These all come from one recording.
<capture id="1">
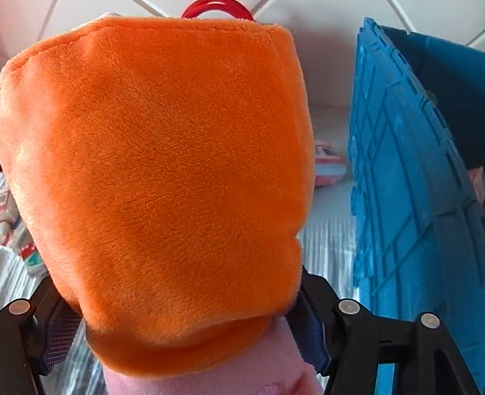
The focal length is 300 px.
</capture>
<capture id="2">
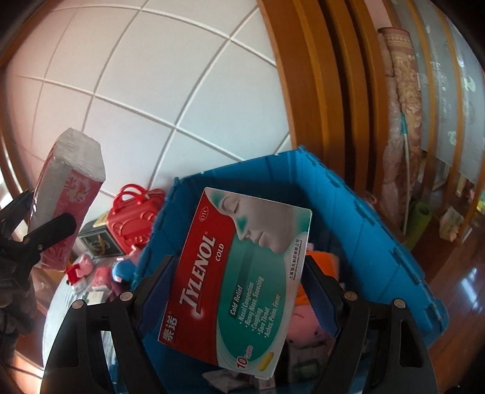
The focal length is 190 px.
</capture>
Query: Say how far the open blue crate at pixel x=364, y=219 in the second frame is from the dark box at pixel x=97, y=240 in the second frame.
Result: 101.9 cm
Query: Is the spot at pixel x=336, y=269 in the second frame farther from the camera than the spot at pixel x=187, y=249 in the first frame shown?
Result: Yes
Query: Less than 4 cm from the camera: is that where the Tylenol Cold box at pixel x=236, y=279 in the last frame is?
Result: No
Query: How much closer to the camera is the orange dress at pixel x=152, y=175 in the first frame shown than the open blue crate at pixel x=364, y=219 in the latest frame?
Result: 18.3 cm
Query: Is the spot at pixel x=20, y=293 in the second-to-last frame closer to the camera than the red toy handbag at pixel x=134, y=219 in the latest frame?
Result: Yes
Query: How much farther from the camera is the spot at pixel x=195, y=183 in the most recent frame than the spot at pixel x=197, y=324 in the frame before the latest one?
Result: 49.4 cm
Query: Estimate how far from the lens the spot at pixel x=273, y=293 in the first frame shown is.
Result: 8.3 cm
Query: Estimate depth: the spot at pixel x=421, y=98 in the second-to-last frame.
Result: 21.6 cm
